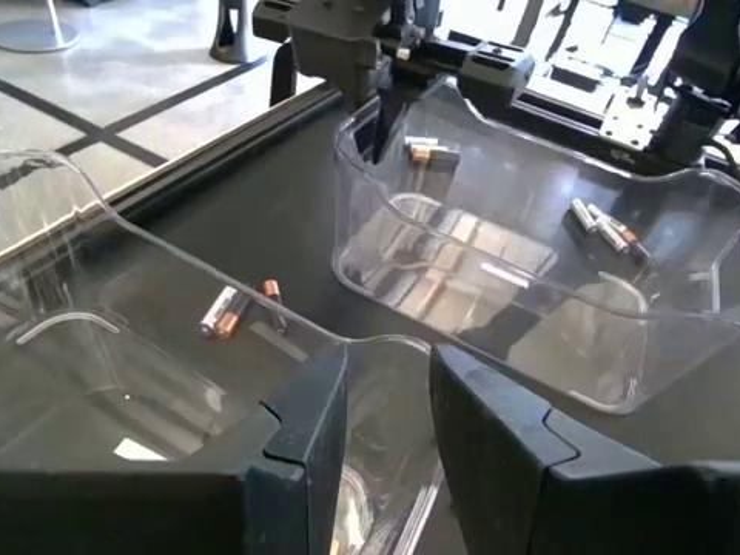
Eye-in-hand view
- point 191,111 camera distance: 2158mm.
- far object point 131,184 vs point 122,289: Point 131,184.
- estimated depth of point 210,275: 359mm.
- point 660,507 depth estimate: 40mm.
